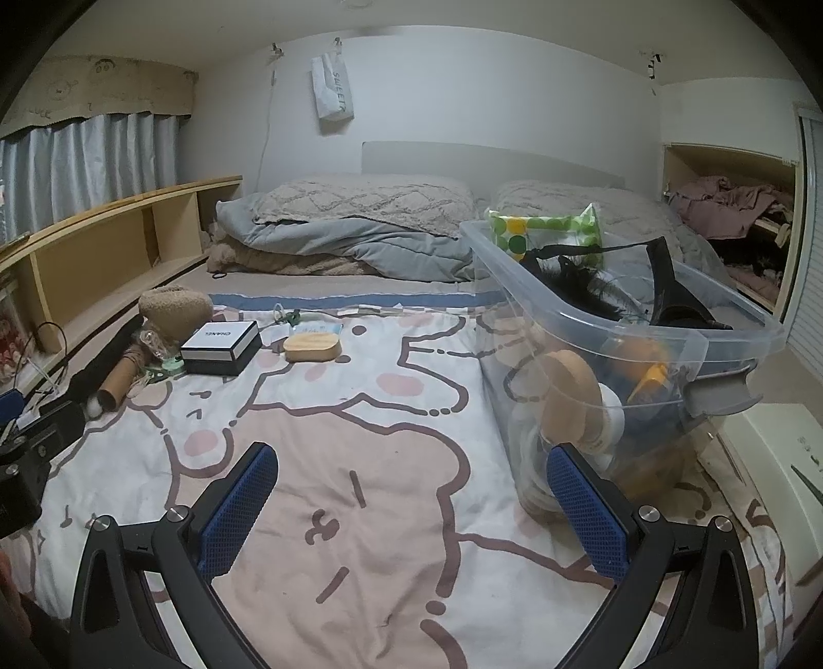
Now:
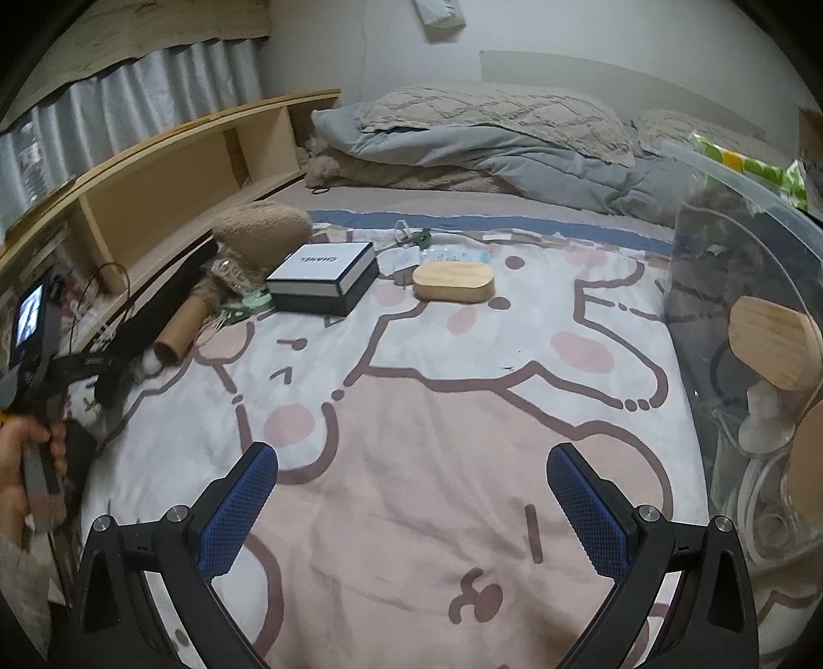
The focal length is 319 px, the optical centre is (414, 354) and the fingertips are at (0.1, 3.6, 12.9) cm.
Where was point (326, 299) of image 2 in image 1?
[223, 362]
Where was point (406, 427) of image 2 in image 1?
[275, 437]
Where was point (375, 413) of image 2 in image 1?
[256, 431]
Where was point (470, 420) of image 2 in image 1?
[316, 431]
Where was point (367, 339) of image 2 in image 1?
[251, 389]
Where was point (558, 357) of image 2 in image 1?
[380, 389]
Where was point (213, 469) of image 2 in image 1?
[149, 477]
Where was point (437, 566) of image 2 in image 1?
[296, 511]
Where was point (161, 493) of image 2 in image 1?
[111, 496]
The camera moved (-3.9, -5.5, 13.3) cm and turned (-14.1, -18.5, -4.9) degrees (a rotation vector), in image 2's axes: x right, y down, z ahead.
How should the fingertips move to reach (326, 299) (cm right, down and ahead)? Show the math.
In image 1: (223, 362)
Lens distortion: too large to triangulate
Estimated depth: about 34.5 cm
Right of the camera: about -9.9 cm
Down from the camera: about -6.2 cm
Offset = (right, down, depth) - fingertips = (-9.9, -6.2, 34.5) - (0.1, 3.6, 12.9) = (-10.0, -9.8, 21.6) cm
Would the fingertips close on that exact spot? no
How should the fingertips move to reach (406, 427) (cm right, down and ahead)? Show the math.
In image 1: (275, 437)
Lens distortion: too large to triangulate
Estimated depth: about 22.6 cm
Right of the camera = (x - centre x) * depth / focal length = (406 - 414) * 22.6 / 319 = -0.6 cm
Down from the camera = (y - centre y) * depth / focal length = (427 - 354) * 22.6 / 319 = 5.2 cm
Offset = (right, down, depth) - fingertips = (-0.6, 5.2, 22.6) - (0.1, 3.6, 12.9) = (-0.7, 1.6, 9.7) cm
Would the fingertips close on that exact spot? no
